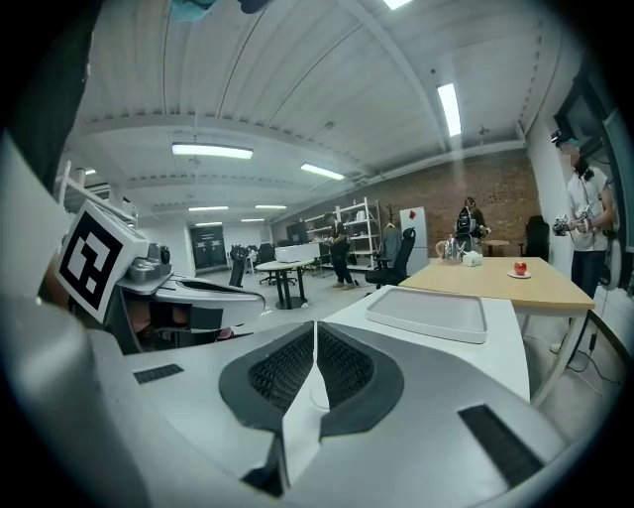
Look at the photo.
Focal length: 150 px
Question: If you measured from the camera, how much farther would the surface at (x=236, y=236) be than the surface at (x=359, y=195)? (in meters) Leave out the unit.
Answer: 1.41

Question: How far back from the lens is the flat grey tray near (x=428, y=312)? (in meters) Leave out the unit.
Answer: 0.42

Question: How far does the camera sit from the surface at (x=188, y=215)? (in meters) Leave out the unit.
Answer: 4.77

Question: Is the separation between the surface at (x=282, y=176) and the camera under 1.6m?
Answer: No

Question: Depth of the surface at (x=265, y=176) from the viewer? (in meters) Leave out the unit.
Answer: 3.53

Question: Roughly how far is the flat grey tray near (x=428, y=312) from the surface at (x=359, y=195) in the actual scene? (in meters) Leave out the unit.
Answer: 4.42

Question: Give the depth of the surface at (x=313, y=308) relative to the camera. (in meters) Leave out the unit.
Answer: 2.29

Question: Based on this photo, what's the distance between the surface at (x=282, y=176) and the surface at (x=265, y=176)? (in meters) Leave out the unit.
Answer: 0.44

